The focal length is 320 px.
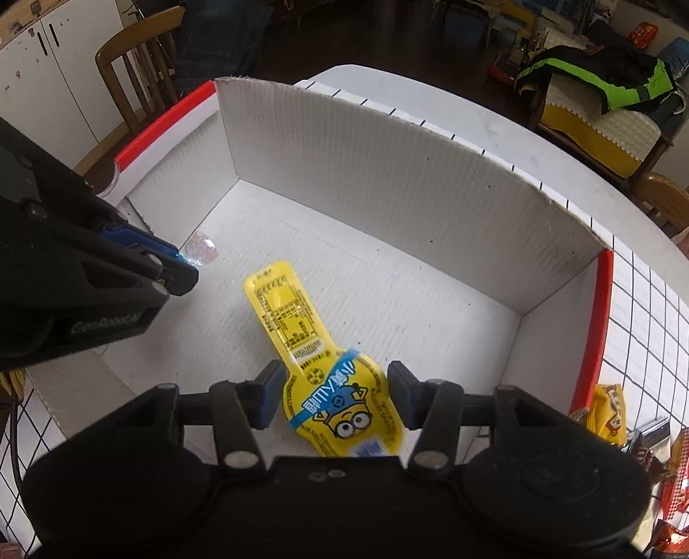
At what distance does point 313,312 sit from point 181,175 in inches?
5.76

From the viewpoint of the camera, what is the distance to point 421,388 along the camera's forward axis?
0.333 ft

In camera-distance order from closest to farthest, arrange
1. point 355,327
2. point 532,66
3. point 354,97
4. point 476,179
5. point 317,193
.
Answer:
point 476,179
point 355,327
point 317,193
point 354,97
point 532,66

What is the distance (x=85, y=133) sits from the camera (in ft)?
3.83

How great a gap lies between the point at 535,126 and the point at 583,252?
1812mm

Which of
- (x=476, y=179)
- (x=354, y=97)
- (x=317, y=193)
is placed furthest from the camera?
(x=354, y=97)

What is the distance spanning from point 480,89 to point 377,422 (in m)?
2.23

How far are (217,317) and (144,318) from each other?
127 mm

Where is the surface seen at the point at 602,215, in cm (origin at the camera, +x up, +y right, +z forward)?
(8.3, 31.9, 29.6)

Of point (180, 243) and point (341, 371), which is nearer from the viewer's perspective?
point (341, 371)

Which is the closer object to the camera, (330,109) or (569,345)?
(569,345)

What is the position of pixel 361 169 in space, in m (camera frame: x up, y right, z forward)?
(0.073, 0.011, 0.204)

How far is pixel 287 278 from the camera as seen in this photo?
0.536 feet

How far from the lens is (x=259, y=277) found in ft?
0.53

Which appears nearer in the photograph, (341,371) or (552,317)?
(341,371)

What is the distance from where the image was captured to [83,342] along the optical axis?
0.07 m

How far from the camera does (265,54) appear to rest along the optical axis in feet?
5.95

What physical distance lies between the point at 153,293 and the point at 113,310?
2.1 cm

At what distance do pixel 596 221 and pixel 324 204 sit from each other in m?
0.32

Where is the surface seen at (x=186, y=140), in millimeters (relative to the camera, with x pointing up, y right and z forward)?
(98, -109, 190)

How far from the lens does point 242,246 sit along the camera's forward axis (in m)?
0.24

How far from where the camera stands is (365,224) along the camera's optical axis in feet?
0.80

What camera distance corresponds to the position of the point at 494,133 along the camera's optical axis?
34.0cm
